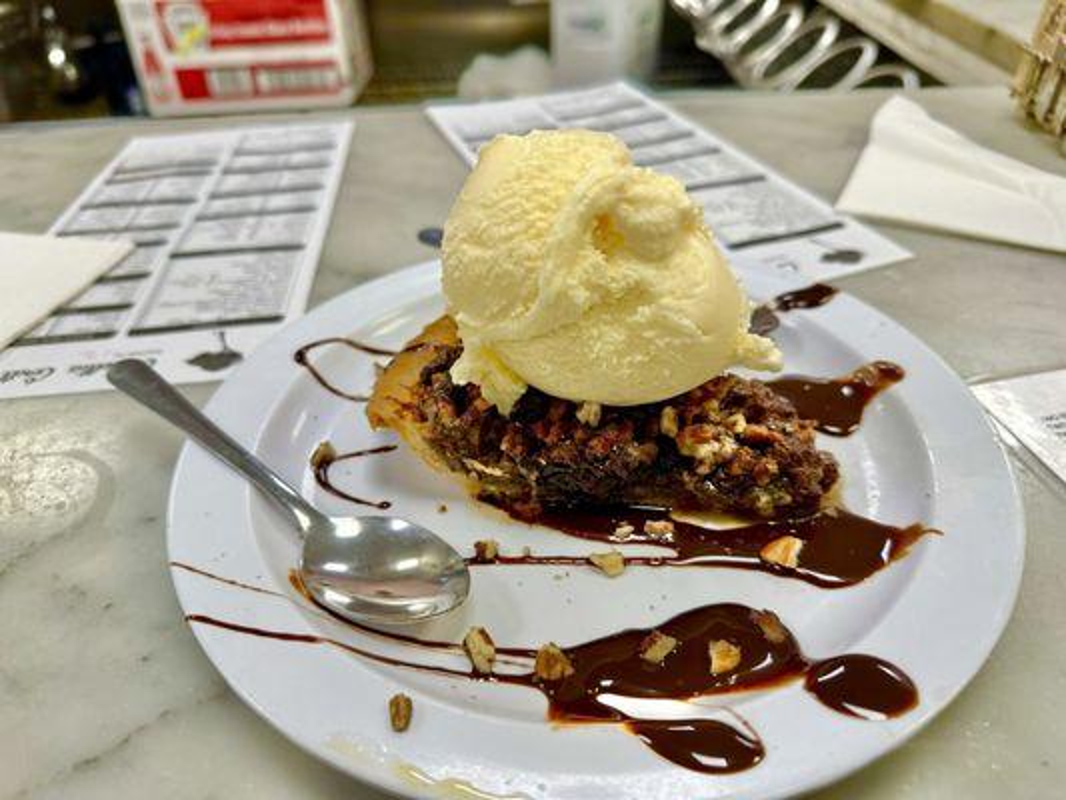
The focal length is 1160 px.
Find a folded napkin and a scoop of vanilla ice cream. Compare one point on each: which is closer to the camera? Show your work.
Folded napkin: at (953, 183), depth ~ 43.2 cm
Scoop of vanilla ice cream: at (587, 279), depth ~ 27.1 cm
Compare the depths: 27.1 < 43.2
Closer to the camera: scoop of vanilla ice cream
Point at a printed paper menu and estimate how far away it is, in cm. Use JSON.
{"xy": [707, 175], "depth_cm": 46.1}
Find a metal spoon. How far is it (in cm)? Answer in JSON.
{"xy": [333, 543], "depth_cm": 26.5}
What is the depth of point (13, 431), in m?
0.32
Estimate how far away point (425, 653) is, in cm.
24.9
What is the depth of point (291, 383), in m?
0.31
